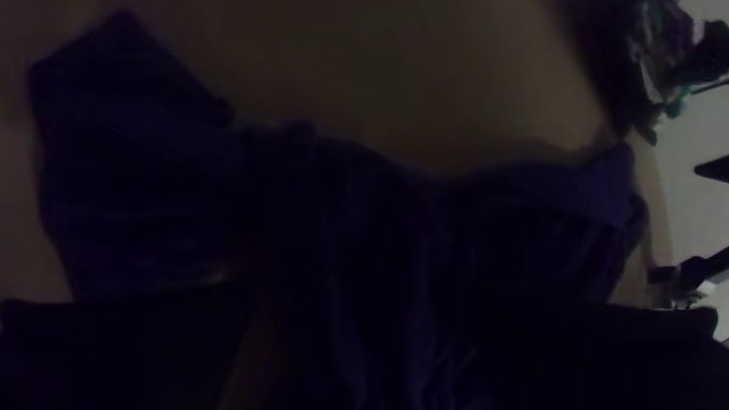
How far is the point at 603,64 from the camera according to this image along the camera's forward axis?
0.435m

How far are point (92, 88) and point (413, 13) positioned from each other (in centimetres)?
25.4

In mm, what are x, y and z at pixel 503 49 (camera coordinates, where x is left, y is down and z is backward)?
(-151, -167, -324)

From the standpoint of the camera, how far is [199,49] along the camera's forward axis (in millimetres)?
179

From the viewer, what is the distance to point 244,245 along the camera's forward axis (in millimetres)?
153

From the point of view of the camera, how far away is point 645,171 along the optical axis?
0.539 meters

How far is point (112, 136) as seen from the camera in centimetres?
14.0

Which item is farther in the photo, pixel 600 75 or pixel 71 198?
pixel 600 75

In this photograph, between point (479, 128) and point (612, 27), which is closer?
point (479, 128)

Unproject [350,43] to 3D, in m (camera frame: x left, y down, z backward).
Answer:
(0.010, -0.117, -0.231)

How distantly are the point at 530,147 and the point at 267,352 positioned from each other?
0.298m

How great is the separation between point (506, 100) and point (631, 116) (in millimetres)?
350

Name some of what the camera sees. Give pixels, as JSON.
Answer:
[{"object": "t-shirt", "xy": [383, 226]}]

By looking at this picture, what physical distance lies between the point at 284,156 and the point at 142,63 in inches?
4.15

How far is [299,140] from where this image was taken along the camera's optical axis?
0.162 meters

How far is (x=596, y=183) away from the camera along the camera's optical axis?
331 millimetres

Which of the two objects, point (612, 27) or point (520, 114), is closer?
point (520, 114)

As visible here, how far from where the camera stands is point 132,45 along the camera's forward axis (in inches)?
5.88
